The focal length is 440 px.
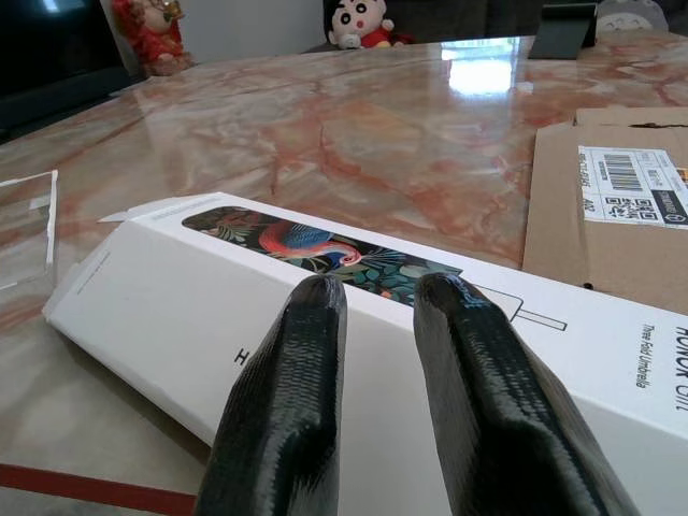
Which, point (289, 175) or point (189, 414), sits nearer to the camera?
point (189, 414)

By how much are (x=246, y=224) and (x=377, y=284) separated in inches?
3.57

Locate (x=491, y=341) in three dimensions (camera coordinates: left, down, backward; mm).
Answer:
(-23, 13, -68)

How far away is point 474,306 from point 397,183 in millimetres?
247

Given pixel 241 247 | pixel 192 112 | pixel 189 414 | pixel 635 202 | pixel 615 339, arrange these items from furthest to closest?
1. pixel 192 112
2. pixel 635 202
3. pixel 241 247
4. pixel 189 414
5. pixel 615 339

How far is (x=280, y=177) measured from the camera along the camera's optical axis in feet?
1.138

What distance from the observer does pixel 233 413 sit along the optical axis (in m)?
0.061

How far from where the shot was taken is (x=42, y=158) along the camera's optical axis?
0.475 metres

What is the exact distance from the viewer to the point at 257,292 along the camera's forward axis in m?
0.165

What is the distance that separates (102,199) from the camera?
351 millimetres

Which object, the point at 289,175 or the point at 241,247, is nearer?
the point at 241,247

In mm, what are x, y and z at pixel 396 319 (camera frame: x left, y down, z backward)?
(-16, 20, -134)

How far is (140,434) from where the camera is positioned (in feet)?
0.527

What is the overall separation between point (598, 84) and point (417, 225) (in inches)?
14.17

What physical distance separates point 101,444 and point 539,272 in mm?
195

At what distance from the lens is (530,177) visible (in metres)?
0.299

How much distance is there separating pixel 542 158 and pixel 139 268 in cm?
26.7

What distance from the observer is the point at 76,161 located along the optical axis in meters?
0.447

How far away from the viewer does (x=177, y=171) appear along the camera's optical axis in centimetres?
38.7

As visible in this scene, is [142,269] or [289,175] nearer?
[142,269]

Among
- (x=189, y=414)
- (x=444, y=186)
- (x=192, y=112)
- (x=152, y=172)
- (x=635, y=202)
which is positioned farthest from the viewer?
(x=192, y=112)

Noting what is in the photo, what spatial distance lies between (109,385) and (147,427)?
0.033 m

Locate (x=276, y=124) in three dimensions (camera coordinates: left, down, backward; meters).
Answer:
(0.074, -0.142, -0.475)
